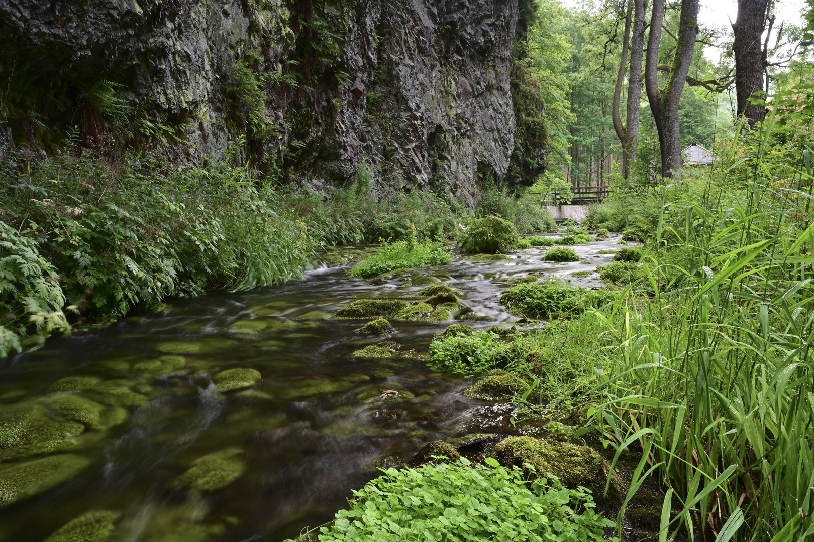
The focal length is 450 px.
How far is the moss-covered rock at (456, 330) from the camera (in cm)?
425.4
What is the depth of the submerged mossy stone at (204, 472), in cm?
234.4
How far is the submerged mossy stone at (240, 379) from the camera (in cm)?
351.4
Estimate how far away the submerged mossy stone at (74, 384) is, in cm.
331.2
